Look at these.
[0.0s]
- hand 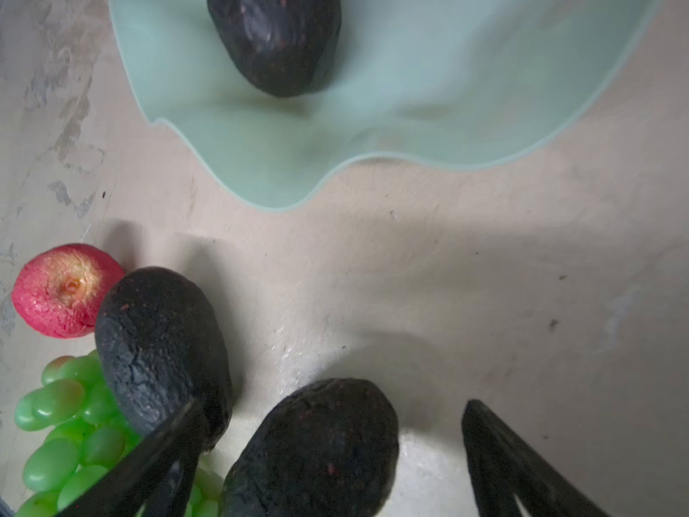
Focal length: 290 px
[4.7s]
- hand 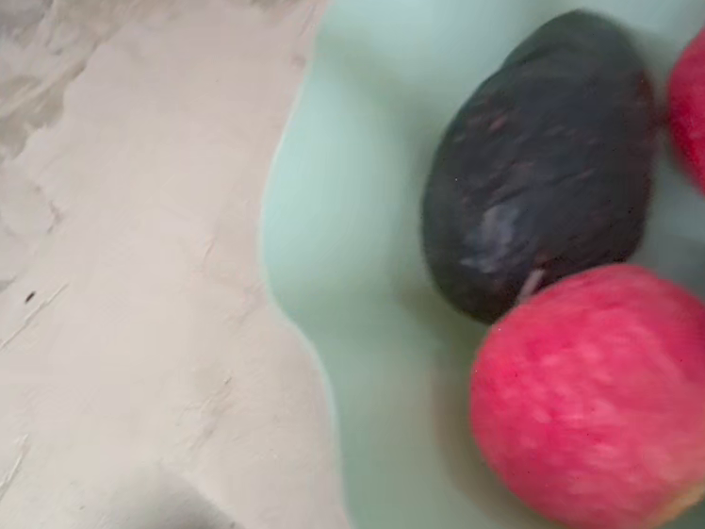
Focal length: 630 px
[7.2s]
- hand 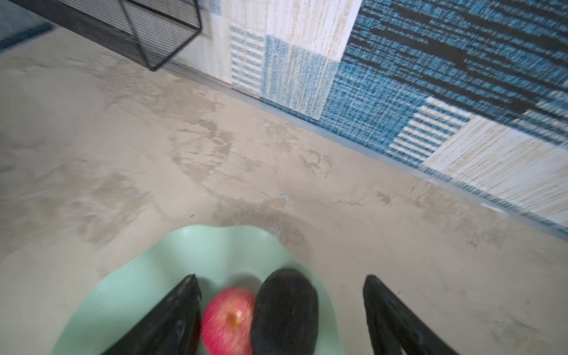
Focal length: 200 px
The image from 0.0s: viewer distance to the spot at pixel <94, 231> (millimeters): 227
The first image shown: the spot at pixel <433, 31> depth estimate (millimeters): 139
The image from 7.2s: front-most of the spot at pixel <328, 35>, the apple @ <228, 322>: apple @ <228, 322>
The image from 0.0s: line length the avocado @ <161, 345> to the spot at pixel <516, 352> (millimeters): 154
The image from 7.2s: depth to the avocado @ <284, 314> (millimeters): 153
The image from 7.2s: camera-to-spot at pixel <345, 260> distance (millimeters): 267
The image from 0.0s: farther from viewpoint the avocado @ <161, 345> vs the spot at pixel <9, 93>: spot at pixel <9, 93>
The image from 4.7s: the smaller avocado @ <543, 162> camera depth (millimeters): 160
